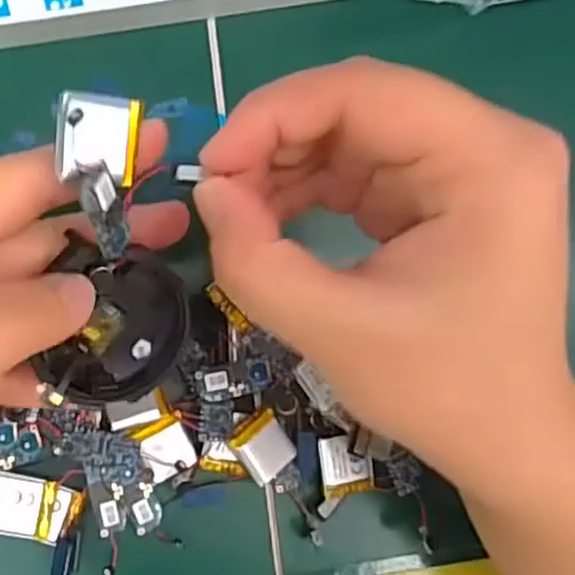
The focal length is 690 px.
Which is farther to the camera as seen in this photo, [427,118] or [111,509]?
[111,509]

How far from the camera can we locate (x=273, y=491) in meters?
0.267

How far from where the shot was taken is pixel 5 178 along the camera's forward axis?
163mm

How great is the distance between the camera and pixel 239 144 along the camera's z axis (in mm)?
173

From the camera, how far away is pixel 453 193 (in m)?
0.160

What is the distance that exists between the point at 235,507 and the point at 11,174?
0.157 meters

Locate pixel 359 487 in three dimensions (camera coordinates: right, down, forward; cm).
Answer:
(2.5, 7.7, 27.4)

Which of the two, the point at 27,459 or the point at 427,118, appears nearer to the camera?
the point at 427,118

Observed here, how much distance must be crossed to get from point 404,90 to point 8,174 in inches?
3.71

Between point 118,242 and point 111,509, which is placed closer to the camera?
point 118,242

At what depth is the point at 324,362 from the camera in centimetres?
17.2

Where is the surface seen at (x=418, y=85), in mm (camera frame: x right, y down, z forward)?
(26, -44, 164)

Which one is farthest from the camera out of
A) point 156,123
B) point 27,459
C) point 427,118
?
point 27,459

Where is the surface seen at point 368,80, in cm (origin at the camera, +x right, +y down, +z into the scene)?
(1.6, -4.6, 16.5)

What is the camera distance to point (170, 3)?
267 millimetres

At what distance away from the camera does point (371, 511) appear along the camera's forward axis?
0.277 meters

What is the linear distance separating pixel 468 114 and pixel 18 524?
0.187 m

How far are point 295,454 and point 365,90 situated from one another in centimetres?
14.6

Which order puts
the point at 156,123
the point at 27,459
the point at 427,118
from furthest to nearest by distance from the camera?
1. the point at 27,459
2. the point at 156,123
3. the point at 427,118

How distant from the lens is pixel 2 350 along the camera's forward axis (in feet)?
0.484

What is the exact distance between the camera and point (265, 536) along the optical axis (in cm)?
26.5

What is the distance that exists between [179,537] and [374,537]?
7.6 cm

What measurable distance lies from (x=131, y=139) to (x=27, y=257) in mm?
44
